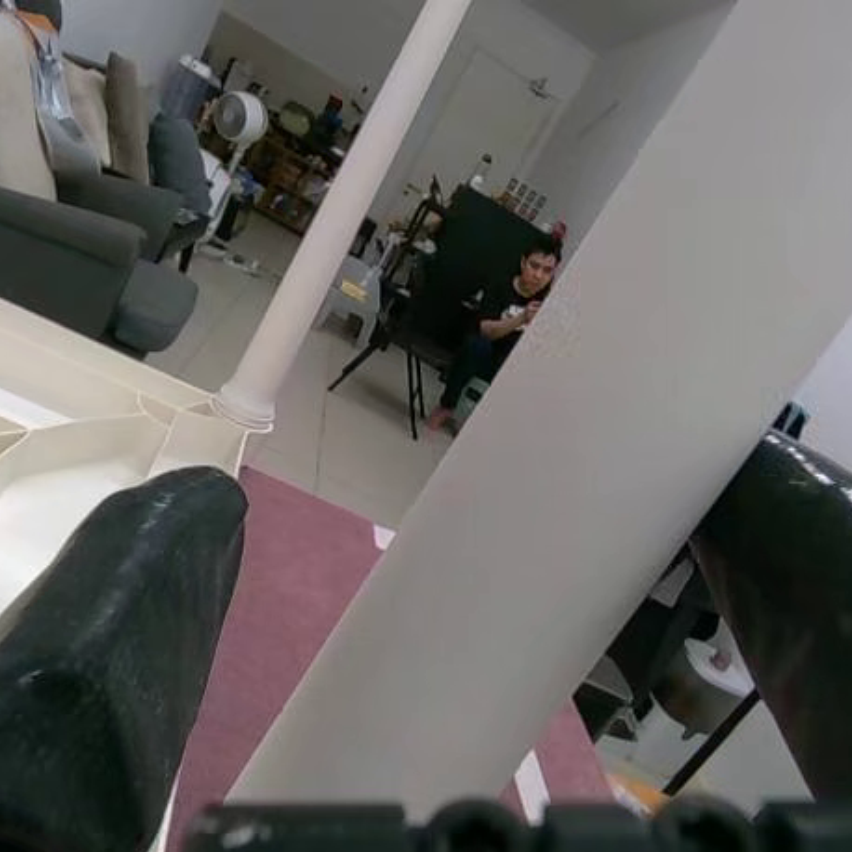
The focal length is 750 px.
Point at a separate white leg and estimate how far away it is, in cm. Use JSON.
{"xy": [825, 119], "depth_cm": 7.3}
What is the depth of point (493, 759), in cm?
9.2
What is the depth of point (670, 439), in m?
0.081
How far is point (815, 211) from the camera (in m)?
0.076
